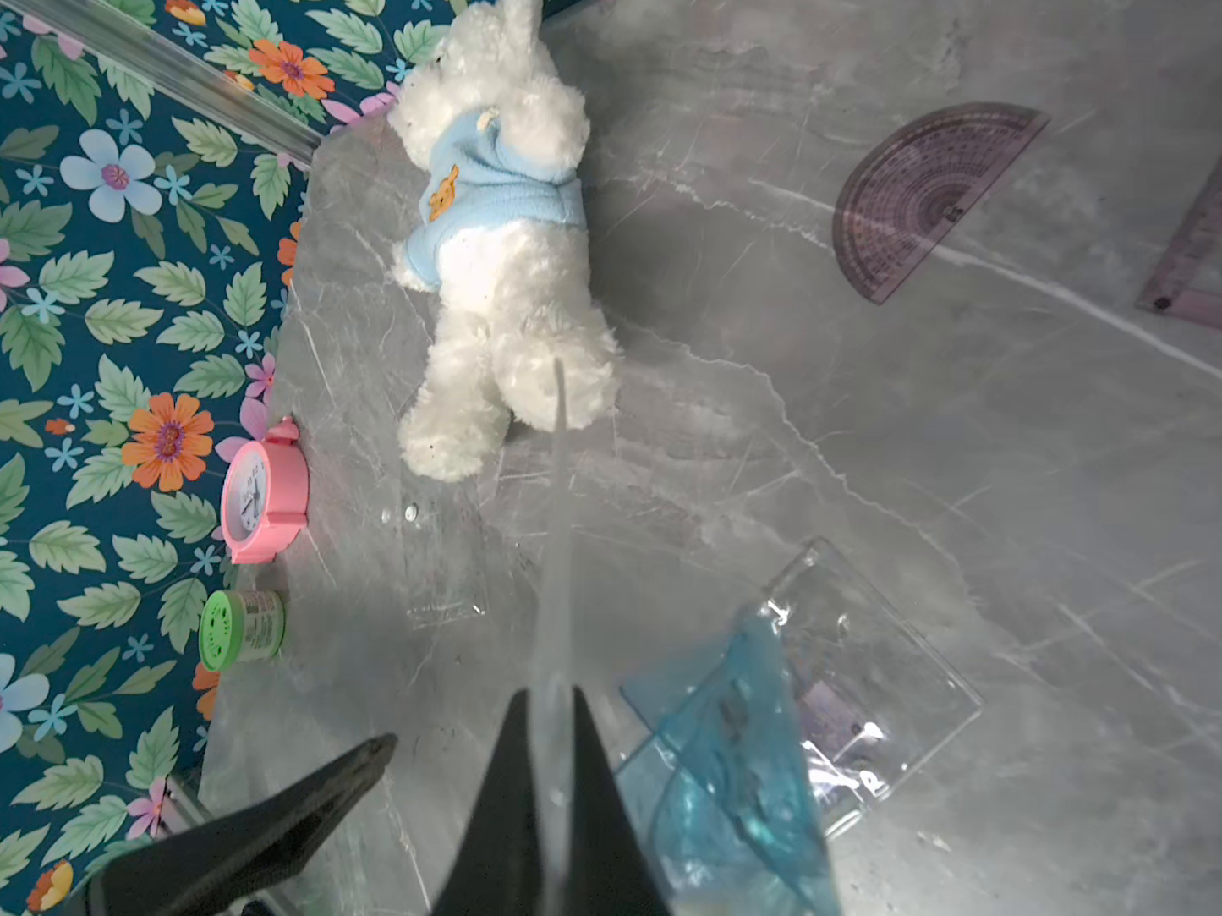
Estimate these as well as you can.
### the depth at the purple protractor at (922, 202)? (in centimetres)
28.0cm

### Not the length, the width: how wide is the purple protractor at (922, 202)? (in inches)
2.2in

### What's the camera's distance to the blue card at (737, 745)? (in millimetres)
287mm

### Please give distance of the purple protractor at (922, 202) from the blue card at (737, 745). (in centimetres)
26.8cm

